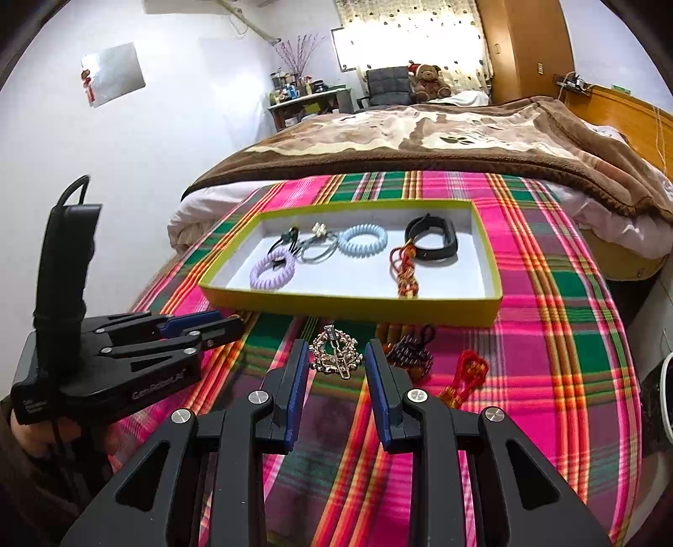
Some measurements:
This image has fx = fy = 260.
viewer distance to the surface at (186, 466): 4.8 centimetres
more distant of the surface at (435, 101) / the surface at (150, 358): the surface at (435, 101)
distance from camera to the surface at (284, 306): 22.2 centimetres
